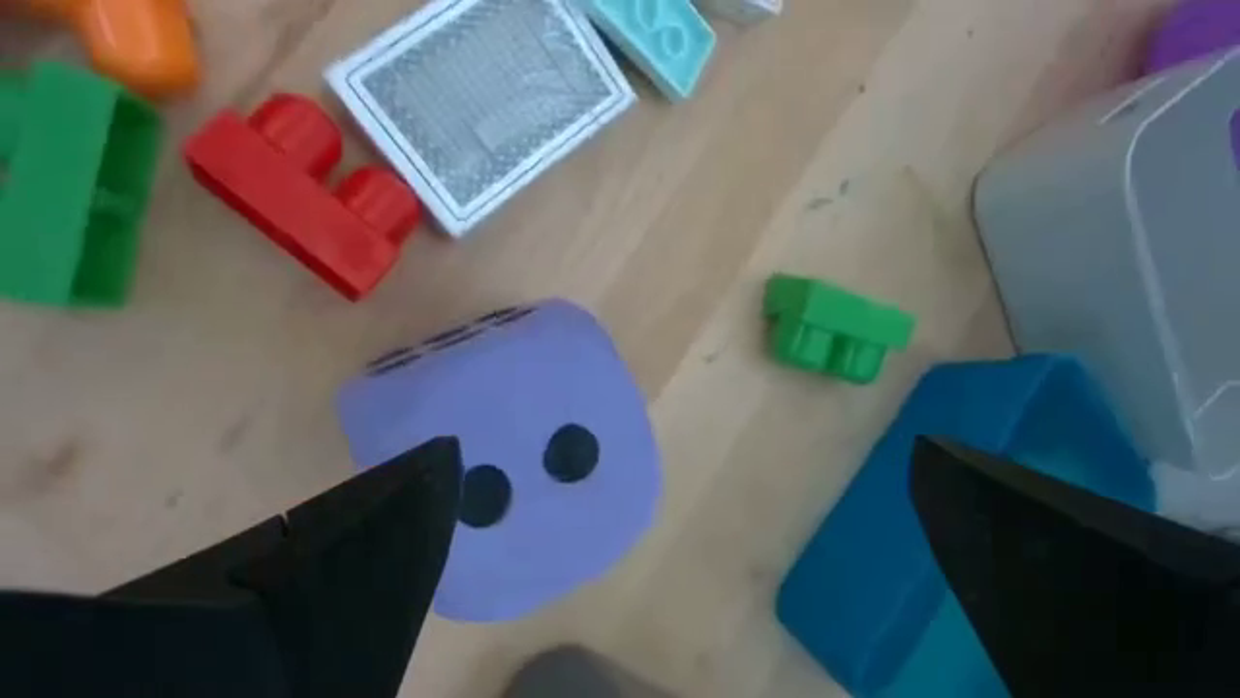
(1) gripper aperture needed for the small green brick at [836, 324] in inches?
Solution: 1.5 inches wide.
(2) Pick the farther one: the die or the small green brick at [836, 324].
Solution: That would be the small green brick.
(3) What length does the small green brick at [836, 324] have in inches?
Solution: Roughly 2.7 inches.
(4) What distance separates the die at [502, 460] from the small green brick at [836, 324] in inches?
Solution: It comes to 6.7 inches.
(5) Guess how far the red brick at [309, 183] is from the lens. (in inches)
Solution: Around 7.4 inches.
